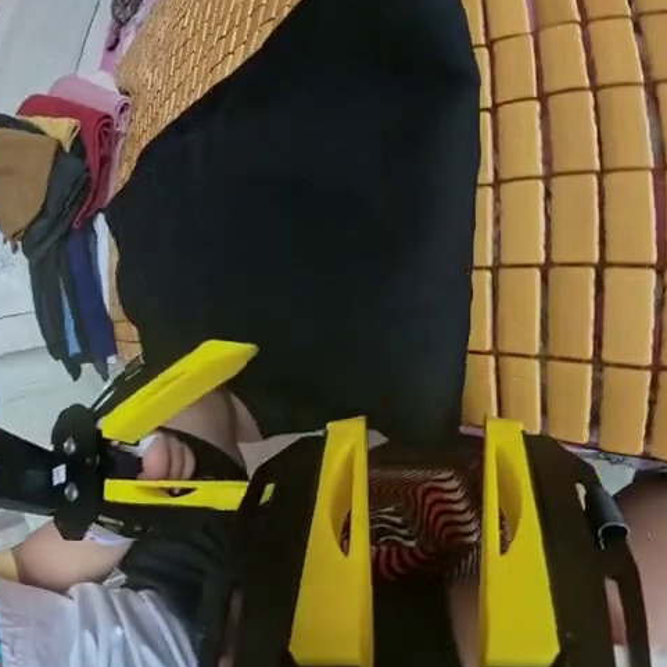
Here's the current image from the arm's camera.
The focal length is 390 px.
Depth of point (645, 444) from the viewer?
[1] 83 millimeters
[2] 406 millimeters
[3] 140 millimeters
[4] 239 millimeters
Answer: [3] 140 millimeters
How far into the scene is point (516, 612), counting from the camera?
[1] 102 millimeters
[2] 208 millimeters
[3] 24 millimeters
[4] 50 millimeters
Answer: [4] 50 millimeters
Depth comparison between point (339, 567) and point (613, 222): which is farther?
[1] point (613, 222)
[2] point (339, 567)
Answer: [1] point (613, 222)
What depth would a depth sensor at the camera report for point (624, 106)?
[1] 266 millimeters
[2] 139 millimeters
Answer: [2] 139 millimeters
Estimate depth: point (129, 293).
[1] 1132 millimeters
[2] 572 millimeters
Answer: [2] 572 millimeters
